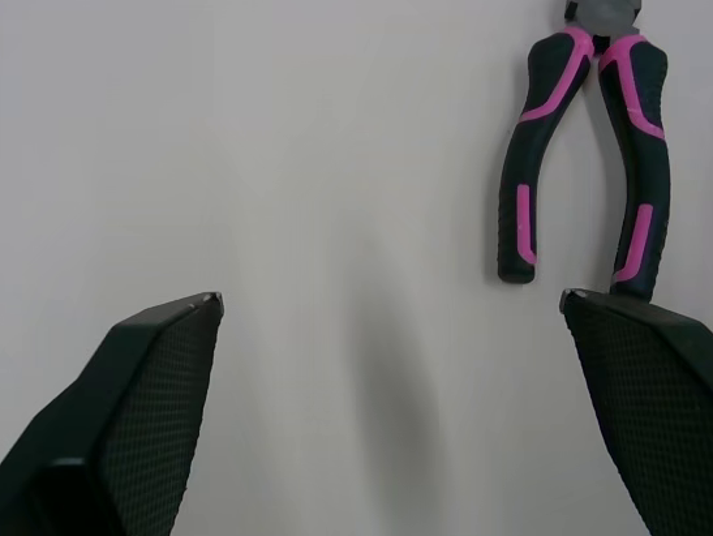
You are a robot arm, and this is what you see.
1. Please report the distance between the lens and the pliers @ <644, 149>. Measure in mm. Roughly is fine. Leave out the unit.
171
2. When you look at this photo, can you tell me which of the two, point <262, 442> or point <495, 72>, is positioned farther away from the camera that took it?
point <495, 72>
3. How far back from the lens is point <490, 522>? Measure in mm. Roughly is fine. Leave out the unit.
157
4. Along the viewing direction, how far away is point <214, 238>? Measure in mm. Roughly is fine. Leave out the unit.
196
5. What is the true 3D distance from point <262, 442> to point <214, 238>? Measure in mm. Roughly is fine. Leave out the unit.
78
6. Which is nearer to us in this shot, point <357, 277> or point <651, 530>?
point <651, 530>
7. What's the distance to point <232, 218> from the camera position? Measure in mm. Roughly is fine. Leave out the unit.
197
8. The pliers @ <644, 149> to point <232, 218>, how far? Measure in mm. Roughly is fine. Leave out the unit.
149
